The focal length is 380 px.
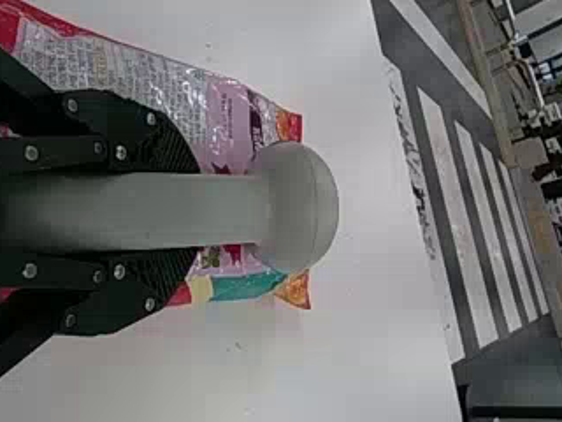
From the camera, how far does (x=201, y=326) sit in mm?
262

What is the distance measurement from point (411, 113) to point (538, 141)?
13.245 ft

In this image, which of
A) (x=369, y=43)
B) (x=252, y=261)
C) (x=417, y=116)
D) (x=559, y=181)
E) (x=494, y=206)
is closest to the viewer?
(x=252, y=261)

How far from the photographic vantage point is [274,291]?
10.98 inches

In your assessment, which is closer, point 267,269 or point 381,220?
point 267,269

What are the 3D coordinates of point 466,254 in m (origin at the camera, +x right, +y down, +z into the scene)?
(1.546, 0.360, 3.048)

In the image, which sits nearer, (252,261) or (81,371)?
(81,371)

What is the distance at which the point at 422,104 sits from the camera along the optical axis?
3.272 meters

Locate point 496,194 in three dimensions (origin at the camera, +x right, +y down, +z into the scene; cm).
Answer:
(269.4, -20.9, 453.1)

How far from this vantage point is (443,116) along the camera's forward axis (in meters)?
3.692

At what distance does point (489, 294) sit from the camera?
3.206 metres

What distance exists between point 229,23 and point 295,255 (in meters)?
0.266

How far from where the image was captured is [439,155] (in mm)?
3240

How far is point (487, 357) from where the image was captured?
2.761 m

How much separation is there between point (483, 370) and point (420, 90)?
237.5 centimetres

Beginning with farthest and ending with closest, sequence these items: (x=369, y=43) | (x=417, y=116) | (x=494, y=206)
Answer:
(x=494, y=206)
(x=417, y=116)
(x=369, y=43)

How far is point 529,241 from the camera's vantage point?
534.0 cm

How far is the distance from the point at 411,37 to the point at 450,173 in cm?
143.1

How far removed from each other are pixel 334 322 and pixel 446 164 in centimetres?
337.2

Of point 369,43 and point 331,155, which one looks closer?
point 331,155

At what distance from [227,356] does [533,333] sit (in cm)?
488.7

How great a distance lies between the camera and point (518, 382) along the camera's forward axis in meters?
3.188

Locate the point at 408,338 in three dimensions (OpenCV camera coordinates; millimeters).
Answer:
(156, 156, 454)
